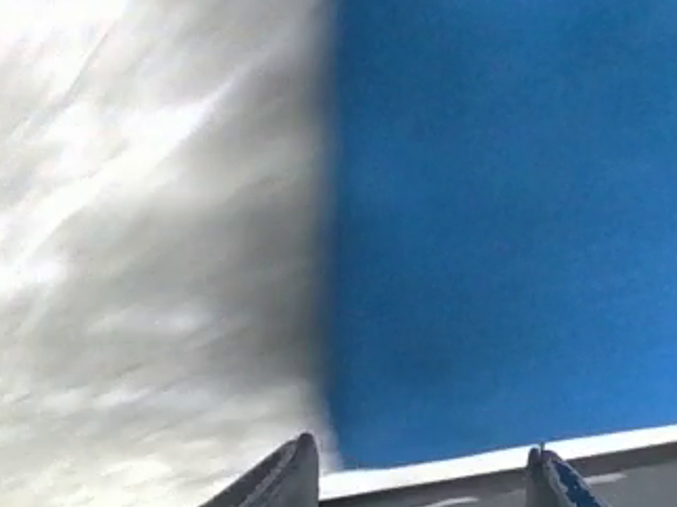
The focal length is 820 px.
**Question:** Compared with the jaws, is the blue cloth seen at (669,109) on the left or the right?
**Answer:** The answer is right.

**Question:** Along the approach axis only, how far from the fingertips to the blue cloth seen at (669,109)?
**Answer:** Estimated 3.7 inches.

